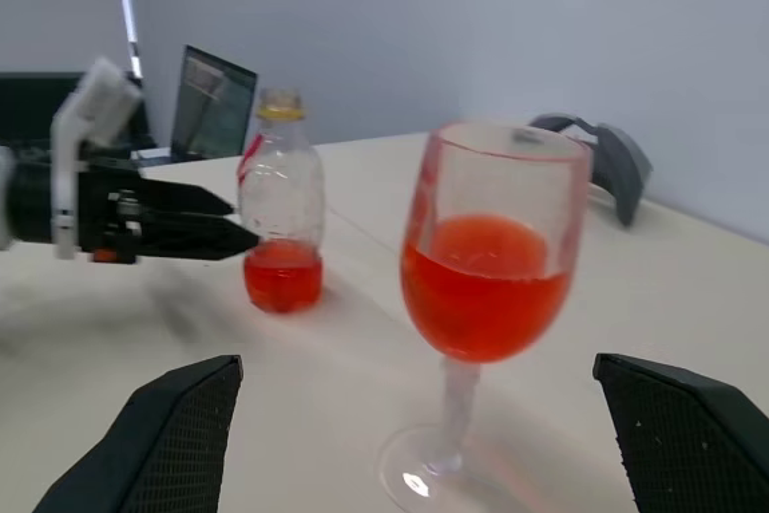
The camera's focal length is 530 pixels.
(1) Is it wrong to say that the drink sits left of the bottle near (282,190) from the camera's point of view?
Solution: Yes.
(2) Would the left-right distance between the bottle near (282,190) and the drink start shrinking if the bottle near (282,190) rolled toward the right of the picture?
Solution: Yes.
(3) Suppose you tipped the photo onto its side so its top edge faced right. Which of the drink or the bottle near (282,190) would sit nearer the left edge?
Solution: The drink.
(4) Which direction should the bottle near (282,190) be pushed, toward the camera or away from the camera, so it ends up the same distance from the lens as the drink?
Solution: Toward the camera.
